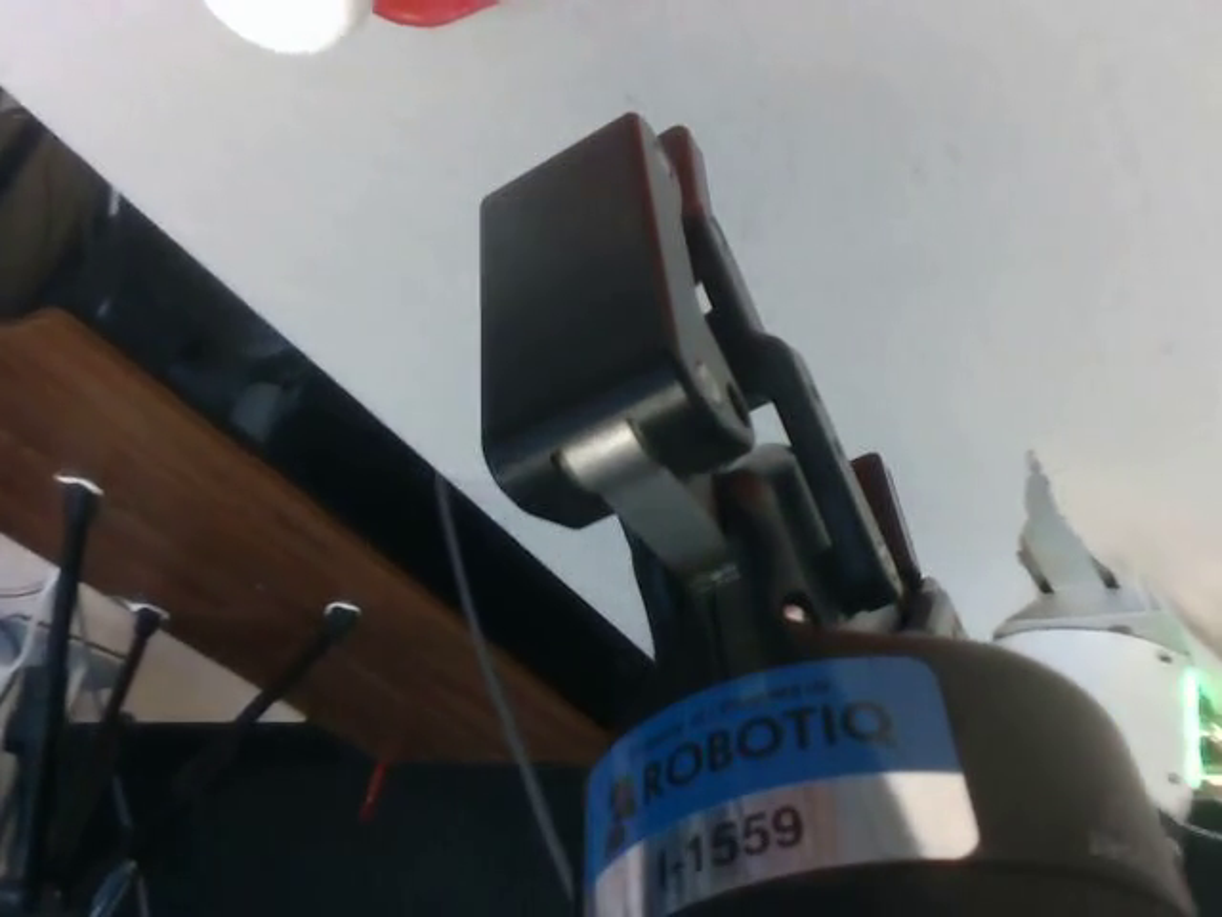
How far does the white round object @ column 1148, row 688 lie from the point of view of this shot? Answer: 0.730 m.
